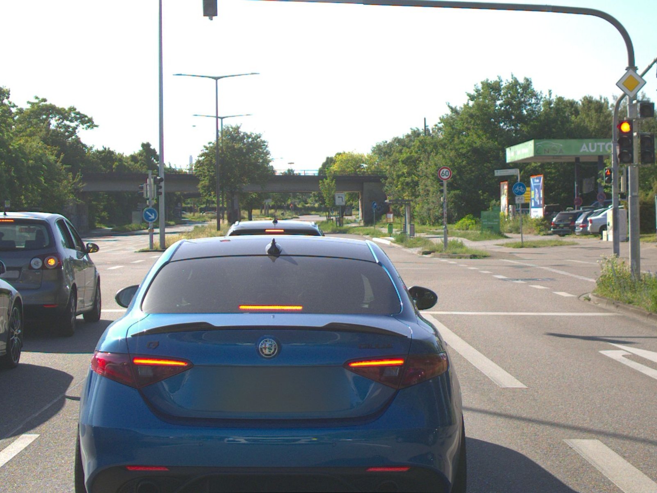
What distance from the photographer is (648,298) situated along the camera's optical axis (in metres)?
23.9

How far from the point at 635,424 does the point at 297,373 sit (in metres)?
5.14

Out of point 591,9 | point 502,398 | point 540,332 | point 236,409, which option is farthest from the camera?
point 591,9

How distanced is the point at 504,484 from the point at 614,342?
1006cm

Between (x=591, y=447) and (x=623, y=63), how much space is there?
1761 centimetres

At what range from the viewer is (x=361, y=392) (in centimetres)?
616

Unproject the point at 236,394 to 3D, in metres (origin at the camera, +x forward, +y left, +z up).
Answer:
(6.15, 0.40, -0.64)

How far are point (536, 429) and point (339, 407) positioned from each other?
177 inches

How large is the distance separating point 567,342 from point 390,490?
12054mm

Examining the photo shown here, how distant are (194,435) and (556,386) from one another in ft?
24.3

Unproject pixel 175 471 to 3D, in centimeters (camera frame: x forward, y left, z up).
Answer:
(605, 66, -96)

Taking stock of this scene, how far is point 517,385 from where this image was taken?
1302cm

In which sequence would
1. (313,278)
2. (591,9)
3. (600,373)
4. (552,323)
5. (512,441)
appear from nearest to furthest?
1. (313,278)
2. (512,441)
3. (600,373)
4. (552,323)
5. (591,9)

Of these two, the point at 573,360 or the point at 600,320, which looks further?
the point at 600,320

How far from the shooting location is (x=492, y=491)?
7896mm

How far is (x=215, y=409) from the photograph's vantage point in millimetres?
6142

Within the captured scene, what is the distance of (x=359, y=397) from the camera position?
6.12 metres

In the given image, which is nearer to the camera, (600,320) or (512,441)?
(512,441)

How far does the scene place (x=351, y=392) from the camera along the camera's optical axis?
6165 millimetres

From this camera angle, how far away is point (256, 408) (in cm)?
616

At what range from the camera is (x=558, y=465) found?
8761 mm

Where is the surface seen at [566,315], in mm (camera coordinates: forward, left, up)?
(22464, -3797, -1087)

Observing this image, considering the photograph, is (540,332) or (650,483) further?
(540,332)
